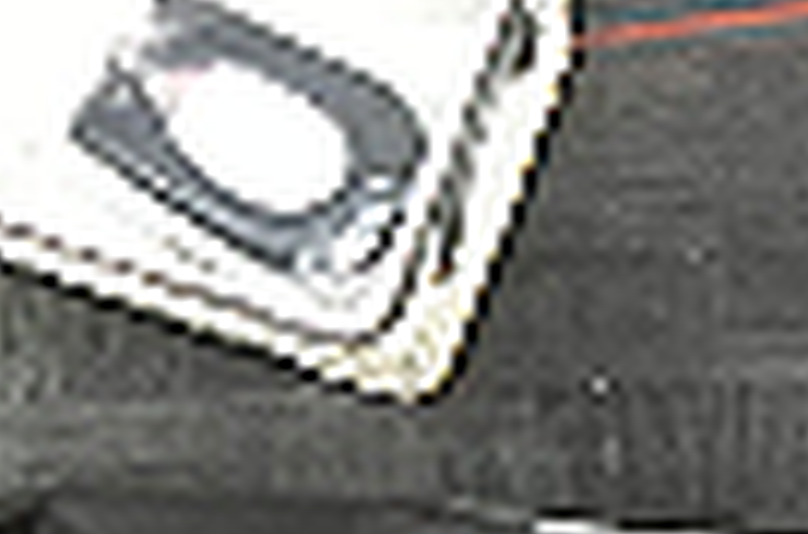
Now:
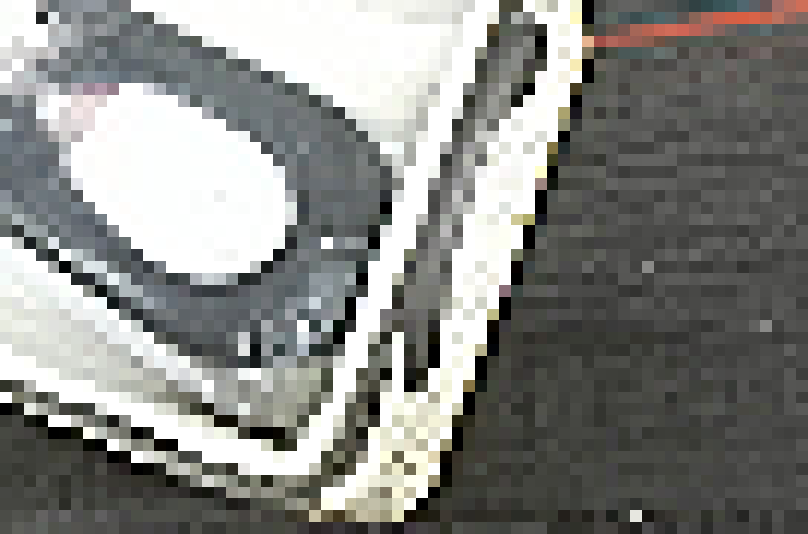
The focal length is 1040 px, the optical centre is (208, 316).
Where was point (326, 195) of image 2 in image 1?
[376, 147]
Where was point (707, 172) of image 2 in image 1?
[660, 137]
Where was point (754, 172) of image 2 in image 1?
[695, 137]
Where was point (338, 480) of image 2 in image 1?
[387, 335]
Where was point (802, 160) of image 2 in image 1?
[730, 129]
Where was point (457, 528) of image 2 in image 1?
[468, 402]
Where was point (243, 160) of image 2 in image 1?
[310, 123]
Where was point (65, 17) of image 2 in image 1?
[170, 15]
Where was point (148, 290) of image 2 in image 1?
[239, 220]
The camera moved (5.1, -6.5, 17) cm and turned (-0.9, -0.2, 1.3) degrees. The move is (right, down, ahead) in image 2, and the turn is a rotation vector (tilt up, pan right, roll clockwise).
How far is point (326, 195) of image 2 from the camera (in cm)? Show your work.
Match in image 1: (376, 147)
Lens distortion: small
Corrected for the turn = (376, 147) rotated by (0.9, 0.2, -1.3) degrees = (376, 126)
Disparity in y = 126 − 195 = -69 px
Pixels from centre = 126 − 316 = -190 px
Depth = (focal length × move down − pixels from centre × move ahead) / disparity = (1040 × (-6.5) − (-190) × 17) / (-69) = (-6760 − (-3230)) / (-69) = -3530 / (-69) = 51.2 cm
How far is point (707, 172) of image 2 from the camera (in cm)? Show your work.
Match in image 1: (660, 137)
Lens distortion: small
Corrected for the turn = (660, 137) rotated by (0.9, 0.2, -1.3) degrees = (661, 110)
Disparity in y = 110 − 172 = -62 px
Pixels from centre = 110 − 316 = -206 px
Depth = (focal length × move down − pixels from centre × move ahead) / disparity = (1040 × (-6.5) − (-206) × 17) / (-62) = (-6760 − (-3502)) / (-62) = -3258 / (-62) = 52.5 cm
